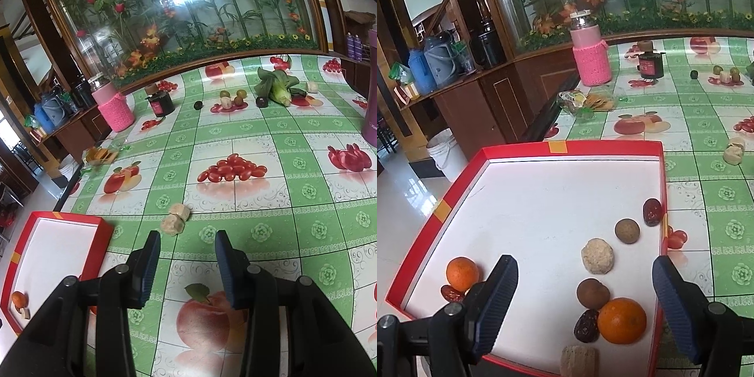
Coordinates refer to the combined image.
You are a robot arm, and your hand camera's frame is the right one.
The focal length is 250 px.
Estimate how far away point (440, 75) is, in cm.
125.3
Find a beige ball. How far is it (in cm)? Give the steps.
Location: (597, 256)
Edge pixels: (597, 238), (597, 274)
Size in the image = 274 - 238 = 36 px
Real size: about 3.1 cm
Depth = focal length * real size / size in the image = 250 * 3.1 / 36 = 21.5 cm
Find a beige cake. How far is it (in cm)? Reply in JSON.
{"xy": [578, 362], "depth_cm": 13.7}
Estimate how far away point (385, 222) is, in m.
1.72
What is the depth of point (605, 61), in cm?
52.5
